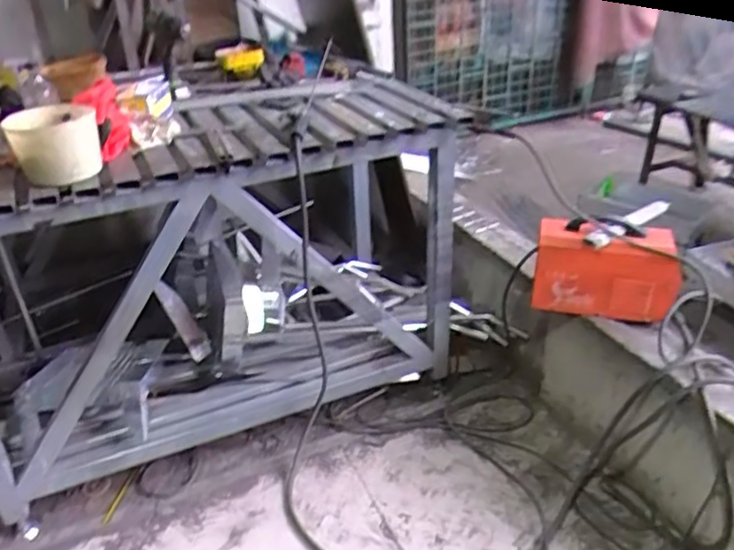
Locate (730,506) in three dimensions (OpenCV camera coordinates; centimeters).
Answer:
(73.3, 46.7, 130.6)

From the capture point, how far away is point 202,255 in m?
2.023

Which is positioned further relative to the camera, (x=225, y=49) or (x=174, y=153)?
(x=225, y=49)

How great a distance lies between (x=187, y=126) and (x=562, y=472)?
1267mm

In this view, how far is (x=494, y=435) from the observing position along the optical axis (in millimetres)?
1755

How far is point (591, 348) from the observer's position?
5.289 ft

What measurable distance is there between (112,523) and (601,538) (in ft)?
3.793

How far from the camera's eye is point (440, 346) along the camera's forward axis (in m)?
1.930

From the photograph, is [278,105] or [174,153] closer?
[174,153]

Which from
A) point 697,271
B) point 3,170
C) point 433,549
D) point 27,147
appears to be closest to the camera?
point 27,147

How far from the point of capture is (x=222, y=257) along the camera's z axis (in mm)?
1746

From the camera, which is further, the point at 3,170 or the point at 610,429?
the point at 610,429

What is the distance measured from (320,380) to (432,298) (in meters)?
0.378

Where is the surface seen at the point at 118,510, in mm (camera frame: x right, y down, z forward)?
(-615, 583, 1561)

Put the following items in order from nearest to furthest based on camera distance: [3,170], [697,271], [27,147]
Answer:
[27,147] → [3,170] → [697,271]

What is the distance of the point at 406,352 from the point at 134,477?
2.600ft

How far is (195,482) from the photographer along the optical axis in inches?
64.40

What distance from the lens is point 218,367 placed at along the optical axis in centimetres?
174.6

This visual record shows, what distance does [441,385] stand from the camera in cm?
190.9

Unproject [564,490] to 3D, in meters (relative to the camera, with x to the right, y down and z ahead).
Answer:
(0.487, 0.533, 1.589)

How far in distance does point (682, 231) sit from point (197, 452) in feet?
5.140

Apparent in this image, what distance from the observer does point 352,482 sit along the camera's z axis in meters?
1.627

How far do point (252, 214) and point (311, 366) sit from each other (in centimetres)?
50.1
